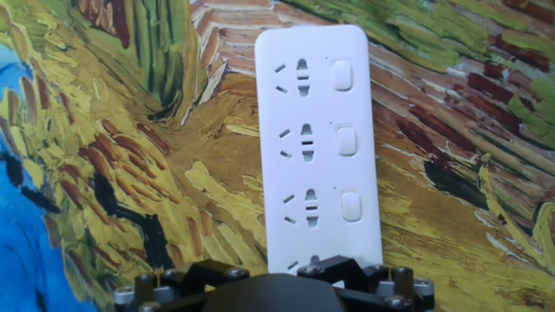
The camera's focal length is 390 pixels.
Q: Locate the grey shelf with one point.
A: This image doesn't seem to have a grey shelf in it.
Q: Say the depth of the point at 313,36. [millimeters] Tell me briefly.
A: 251 mm.
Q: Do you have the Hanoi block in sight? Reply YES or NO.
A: NO.
